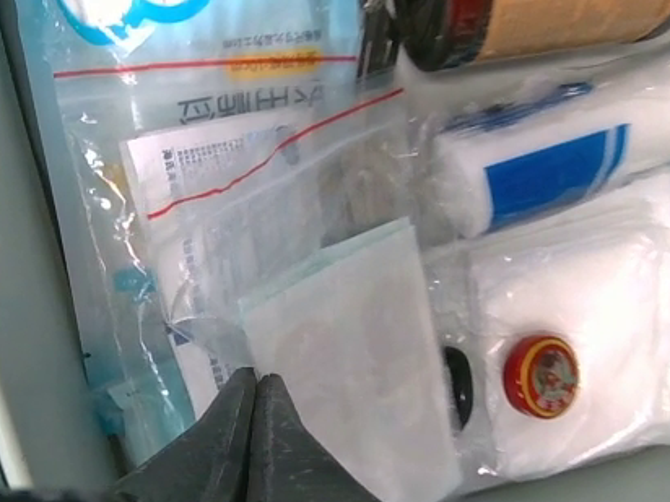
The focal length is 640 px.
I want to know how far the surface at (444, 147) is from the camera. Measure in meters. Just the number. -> 0.184
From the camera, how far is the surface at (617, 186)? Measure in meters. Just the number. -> 0.193
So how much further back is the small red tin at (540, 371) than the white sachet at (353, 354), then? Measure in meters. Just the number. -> 0.029
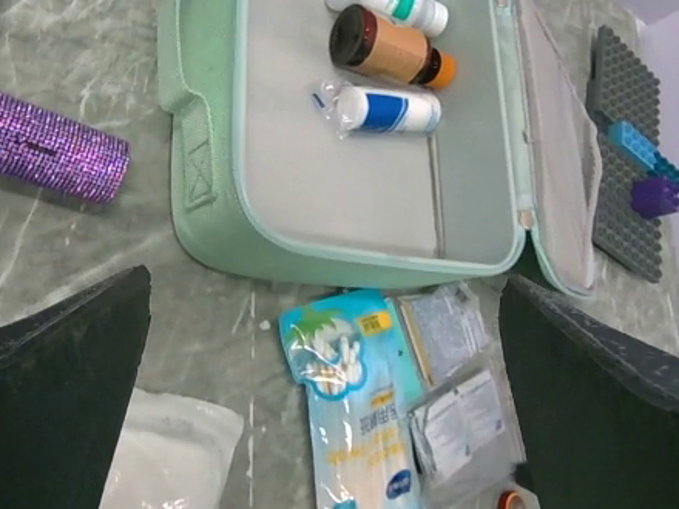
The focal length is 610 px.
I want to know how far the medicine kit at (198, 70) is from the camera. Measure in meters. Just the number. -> 0.319
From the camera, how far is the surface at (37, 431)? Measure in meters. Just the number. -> 0.098
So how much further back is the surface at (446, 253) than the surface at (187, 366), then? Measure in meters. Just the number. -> 0.123
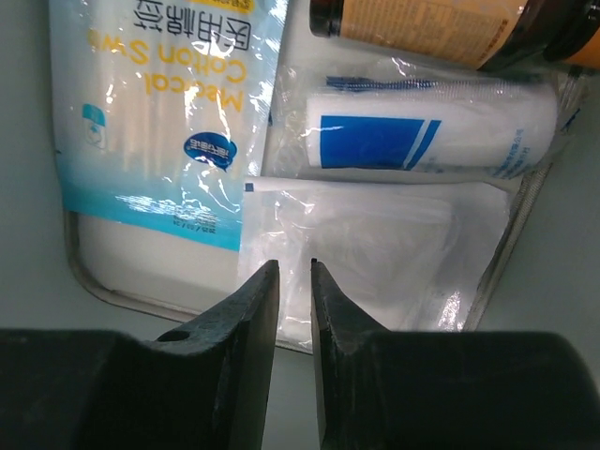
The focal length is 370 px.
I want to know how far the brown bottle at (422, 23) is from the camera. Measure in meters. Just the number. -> 0.107
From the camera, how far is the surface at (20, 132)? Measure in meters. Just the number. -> 0.144
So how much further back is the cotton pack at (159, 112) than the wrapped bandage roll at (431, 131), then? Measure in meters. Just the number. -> 0.028
